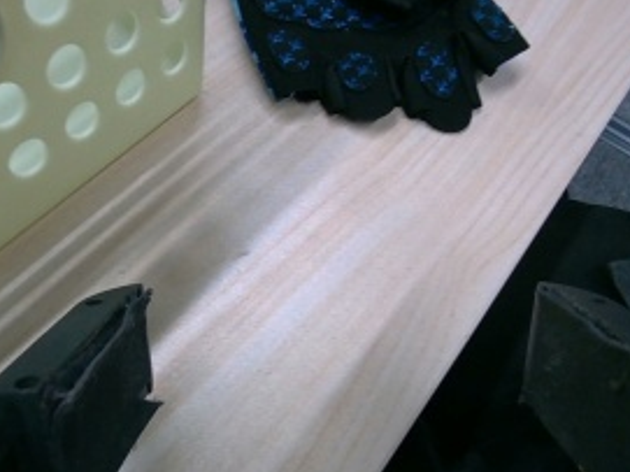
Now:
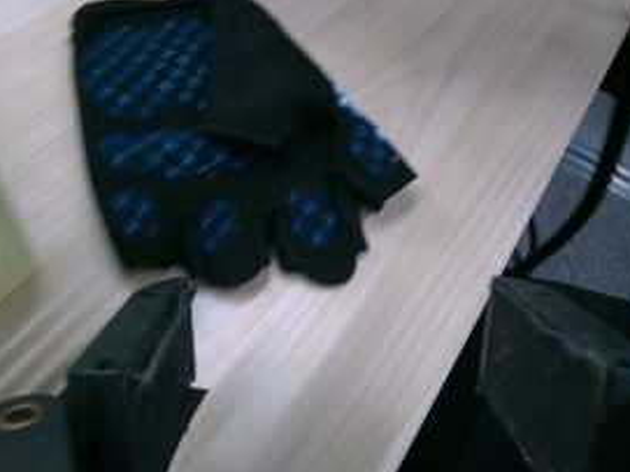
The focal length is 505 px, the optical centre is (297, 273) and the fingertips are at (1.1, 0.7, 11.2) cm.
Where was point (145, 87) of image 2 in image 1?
out of view
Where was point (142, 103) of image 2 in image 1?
out of view
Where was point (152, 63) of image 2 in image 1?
out of view
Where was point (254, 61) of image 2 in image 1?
out of view
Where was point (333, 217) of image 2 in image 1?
[455, 73]
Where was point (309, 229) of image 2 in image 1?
[436, 78]
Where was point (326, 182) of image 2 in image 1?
[450, 43]
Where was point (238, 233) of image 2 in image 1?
[375, 76]
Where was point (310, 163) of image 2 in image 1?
[434, 28]
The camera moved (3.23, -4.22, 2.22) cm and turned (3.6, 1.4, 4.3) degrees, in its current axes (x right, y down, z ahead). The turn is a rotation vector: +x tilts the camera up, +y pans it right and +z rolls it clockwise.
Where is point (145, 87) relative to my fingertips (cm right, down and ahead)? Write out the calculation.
Match in image 1: out of view, so can't triangulate
Depth: about 15.9 cm
Right of the camera = (x - centre x) * depth / focal length = (145 - 297) * 15.9 / 505 = -4.8 cm
Down from the camera = (y - centre y) * depth / focal length = (87 - 273) * 15.9 / 505 = -5.9 cm
From the fingertips = (right, down, depth) - fingertips = (-4.8, -5.9, 15.9) - (1.1, 0.7, 11.2) = (-5.9, -6.6, 4.7) cm
Between the fingers? no
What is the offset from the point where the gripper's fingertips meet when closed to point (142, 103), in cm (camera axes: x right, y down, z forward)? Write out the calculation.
Match in image 1: out of view, so can't triangulate
Depth: about 15.5 cm
Right of the camera = (x - centre x) * depth / focal length = (142 - 297) * 15.5 / 505 = -4.8 cm
Down from the camera = (y - centre y) * depth / focal length = (103 - 273) * 15.5 / 505 = -5.2 cm
From the fingertips = (right, down, depth) - fingertips = (-4.8, -5.2, 15.5) - (1.1, 0.7, 11.2) = (-5.9, -5.9, 4.3) cm
Between the fingers? no
